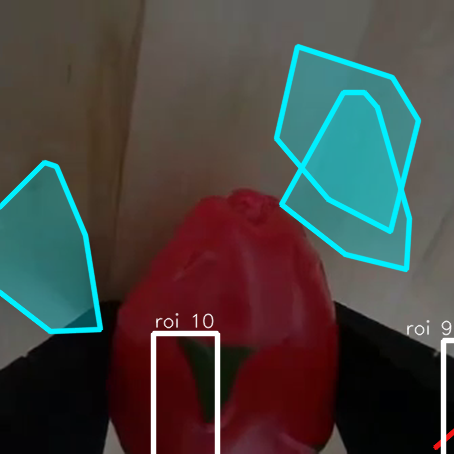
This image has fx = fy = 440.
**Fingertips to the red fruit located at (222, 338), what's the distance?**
39 mm

